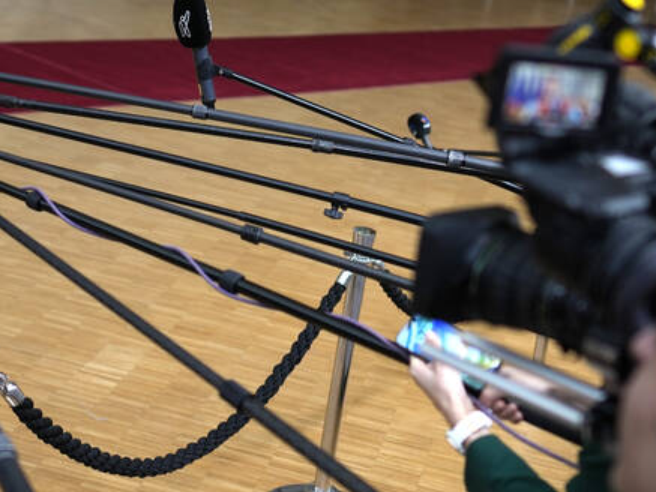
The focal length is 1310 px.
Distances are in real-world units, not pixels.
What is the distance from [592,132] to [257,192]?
561 centimetres

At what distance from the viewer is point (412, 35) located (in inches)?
485

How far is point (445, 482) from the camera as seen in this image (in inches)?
163

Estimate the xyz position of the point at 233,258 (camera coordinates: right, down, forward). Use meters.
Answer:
(-0.42, 0.06, 5.78)

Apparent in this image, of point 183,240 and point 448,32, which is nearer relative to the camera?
point 183,240

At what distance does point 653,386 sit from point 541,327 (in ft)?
0.98

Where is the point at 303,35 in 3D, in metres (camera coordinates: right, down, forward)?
(-0.21, -1.87, 11.51)

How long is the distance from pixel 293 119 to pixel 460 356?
7.20 meters

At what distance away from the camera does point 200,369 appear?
162 centimetres

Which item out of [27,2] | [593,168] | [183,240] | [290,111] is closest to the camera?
[593,168]

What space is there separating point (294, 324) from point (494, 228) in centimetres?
405

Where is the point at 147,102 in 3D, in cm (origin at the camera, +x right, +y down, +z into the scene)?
(-33, -27, 241)

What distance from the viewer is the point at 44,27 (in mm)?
10276

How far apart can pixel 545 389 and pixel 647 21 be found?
0.40 metres

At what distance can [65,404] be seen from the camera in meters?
4.24

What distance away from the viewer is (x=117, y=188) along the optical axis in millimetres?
2087

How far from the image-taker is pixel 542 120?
3.74 ft

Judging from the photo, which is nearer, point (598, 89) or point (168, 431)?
point (598, 89)

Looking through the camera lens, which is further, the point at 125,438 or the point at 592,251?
the point at 125,438

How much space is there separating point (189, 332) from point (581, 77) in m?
3.92

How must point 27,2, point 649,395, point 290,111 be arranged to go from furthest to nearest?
point 27,2 > point 290,111 > point 649,395

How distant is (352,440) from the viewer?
14.2ft

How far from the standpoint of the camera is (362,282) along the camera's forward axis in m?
3.72
